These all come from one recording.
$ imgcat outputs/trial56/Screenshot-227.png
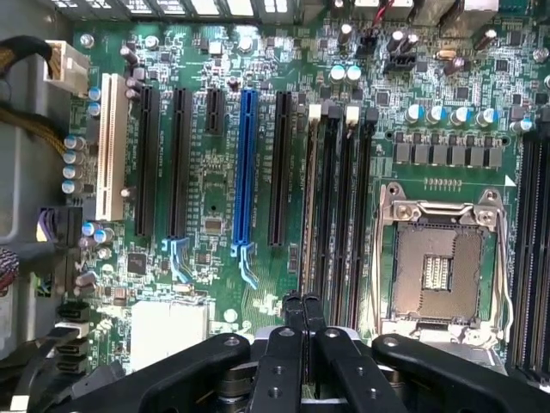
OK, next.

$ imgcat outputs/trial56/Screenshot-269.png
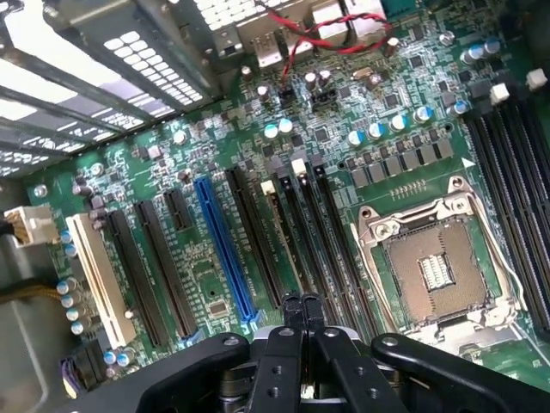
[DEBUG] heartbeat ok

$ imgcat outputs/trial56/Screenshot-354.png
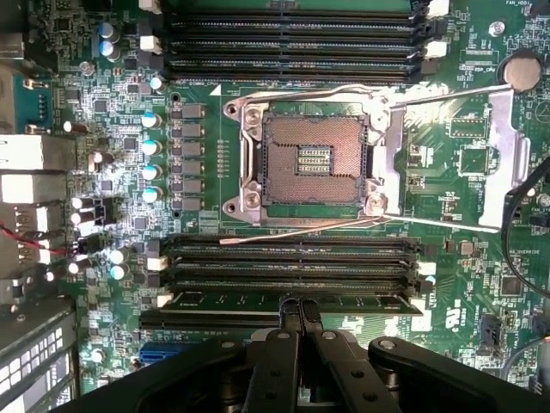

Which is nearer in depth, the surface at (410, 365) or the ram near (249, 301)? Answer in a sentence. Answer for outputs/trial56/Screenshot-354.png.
It's the surface at (410, 365).
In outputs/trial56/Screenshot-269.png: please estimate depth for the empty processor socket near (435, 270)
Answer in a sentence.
The camera is 0.204 m from the empty processor socket near (435, 270).
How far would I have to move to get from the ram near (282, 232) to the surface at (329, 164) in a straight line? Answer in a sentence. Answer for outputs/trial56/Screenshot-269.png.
It comes to 0.050 m.
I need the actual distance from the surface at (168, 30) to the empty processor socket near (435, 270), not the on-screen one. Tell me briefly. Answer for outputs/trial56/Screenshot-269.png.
About 0.189 m apart.
